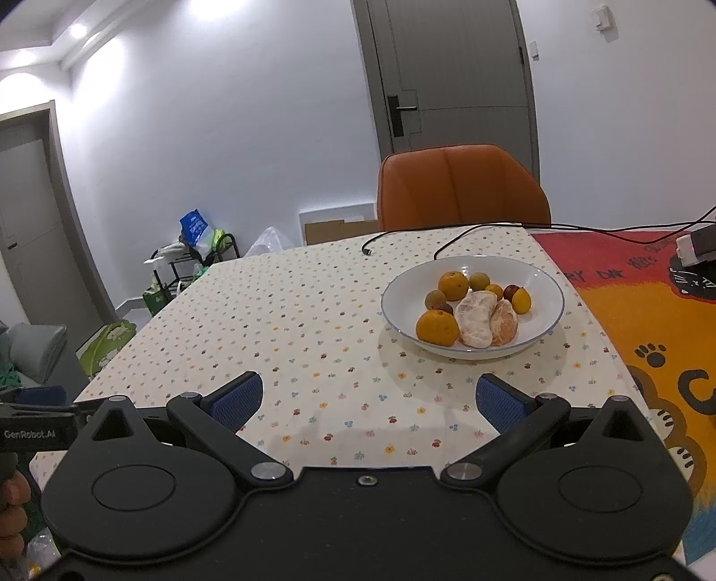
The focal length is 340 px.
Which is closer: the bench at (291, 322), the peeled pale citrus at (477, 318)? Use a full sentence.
Of the bench at (291, 322) and the peeled pale citrus at (477, 318), the shallower in depth is the peeled pale citrus.

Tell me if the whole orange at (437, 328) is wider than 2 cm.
yes

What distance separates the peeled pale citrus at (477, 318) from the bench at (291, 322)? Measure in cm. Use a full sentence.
The 3D distance between the peeled pale citrus at (477, 318) and the bench at (291, 322) comes to 24.8 cm.

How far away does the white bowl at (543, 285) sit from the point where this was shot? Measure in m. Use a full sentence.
Looking through the camera, the white bowl at (543, 285) is about 0.364 m away.

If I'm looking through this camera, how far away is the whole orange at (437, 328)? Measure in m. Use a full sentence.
The estimated depth of the whole orange at (437, 328) from the camera is 0.323 m.

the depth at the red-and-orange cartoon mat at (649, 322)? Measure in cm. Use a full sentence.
Along the camera's viewing axis, the red-and-orange cartoon mat at (649, 322) is 30.7 cm out.

